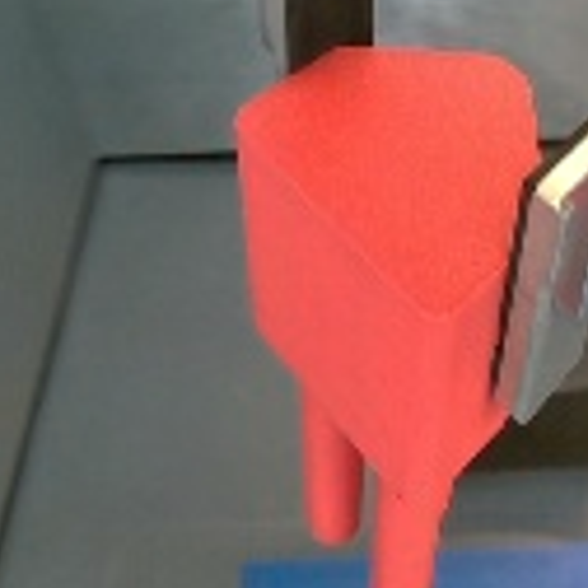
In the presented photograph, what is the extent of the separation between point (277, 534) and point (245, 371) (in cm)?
9.7

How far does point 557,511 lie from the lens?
16.10 inches

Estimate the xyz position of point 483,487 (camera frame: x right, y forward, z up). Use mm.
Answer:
(113, 423, -87)

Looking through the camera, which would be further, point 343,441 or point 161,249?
point 161,249

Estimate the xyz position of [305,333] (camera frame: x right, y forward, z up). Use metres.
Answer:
(0.003, 0.144, -0.006)

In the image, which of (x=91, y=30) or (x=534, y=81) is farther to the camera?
(x=91, y=30)

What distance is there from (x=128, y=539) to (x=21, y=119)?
263 mm

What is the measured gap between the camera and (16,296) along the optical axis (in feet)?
1.665

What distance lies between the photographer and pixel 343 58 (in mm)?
152

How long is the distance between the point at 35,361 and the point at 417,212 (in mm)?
423

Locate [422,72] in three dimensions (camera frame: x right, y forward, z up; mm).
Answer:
(26, 149, 33)

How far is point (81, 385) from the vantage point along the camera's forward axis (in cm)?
50.1

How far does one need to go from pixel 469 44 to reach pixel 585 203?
499 mm

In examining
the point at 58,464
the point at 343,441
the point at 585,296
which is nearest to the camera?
the point at 585,296

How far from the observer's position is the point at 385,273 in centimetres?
11.8

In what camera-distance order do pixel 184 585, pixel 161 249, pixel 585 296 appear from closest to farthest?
pixel 585 296 < pixel 184 585 < pixel 161 249

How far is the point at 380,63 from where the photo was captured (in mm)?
151

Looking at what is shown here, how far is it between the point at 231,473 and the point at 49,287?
0.574ft

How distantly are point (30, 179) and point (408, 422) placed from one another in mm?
482

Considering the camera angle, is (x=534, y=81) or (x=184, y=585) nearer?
(x=184, y=585)

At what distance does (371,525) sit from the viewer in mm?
419

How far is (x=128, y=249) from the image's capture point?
565 mm

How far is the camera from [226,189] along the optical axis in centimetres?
59.0
